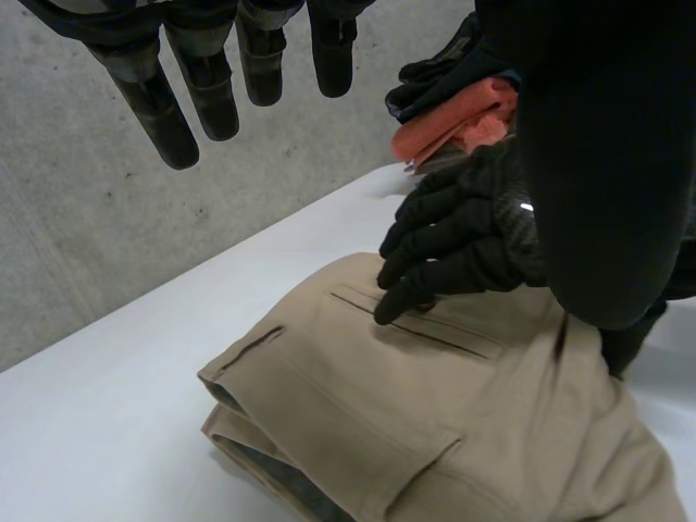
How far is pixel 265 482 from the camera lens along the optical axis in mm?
253

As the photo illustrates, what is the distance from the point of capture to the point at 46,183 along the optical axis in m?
0.546

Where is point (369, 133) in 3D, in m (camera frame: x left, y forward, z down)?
(-0.044, 0.925, -0.285)

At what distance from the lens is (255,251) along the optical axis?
670 mm

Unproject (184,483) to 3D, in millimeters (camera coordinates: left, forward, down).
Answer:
(108, 278, 143)

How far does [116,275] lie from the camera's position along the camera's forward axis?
2.026 ft

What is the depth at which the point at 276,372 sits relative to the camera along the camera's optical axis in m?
0.244

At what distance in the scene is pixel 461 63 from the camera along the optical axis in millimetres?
496

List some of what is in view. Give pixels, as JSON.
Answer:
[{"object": "trousers", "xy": [435, 402]}]

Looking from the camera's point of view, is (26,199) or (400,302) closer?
(400,302)

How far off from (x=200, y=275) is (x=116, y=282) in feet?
0.384

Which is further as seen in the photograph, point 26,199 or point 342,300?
point 26,199

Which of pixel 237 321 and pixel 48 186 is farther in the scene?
pixel 48 186

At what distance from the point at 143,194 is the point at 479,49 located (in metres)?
0.494

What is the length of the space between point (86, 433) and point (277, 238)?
399mm

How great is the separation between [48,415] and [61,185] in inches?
12.15

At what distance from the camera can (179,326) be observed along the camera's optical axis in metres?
0.496

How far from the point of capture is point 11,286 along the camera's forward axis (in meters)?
0.534
